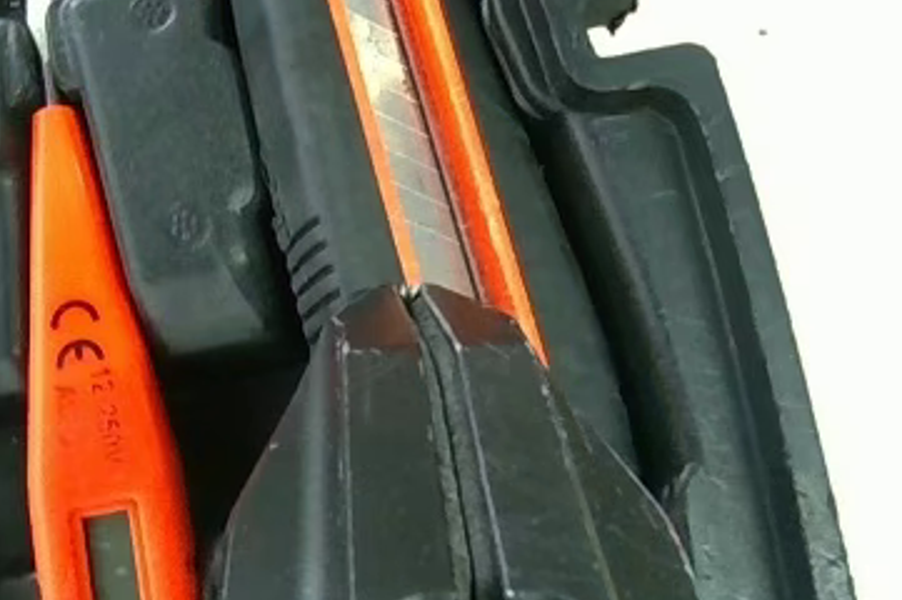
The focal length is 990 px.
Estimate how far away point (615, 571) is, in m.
0.06
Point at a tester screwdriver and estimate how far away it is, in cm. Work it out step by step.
Position in the image: (98, 493)
Edges: (28, 475), (175, 458)
Apparent span = sqrt((175 - 28)^2 + (475 - 458)^2) = 148 px
Real span: about 1.6 cm
Depth = focal length * real span / apparent span = 990 * 1.6 / 148 = 10.7 cm
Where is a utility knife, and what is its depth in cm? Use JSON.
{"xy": [336, 41], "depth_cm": 11.5}
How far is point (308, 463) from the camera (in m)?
0.07
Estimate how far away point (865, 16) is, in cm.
14.2
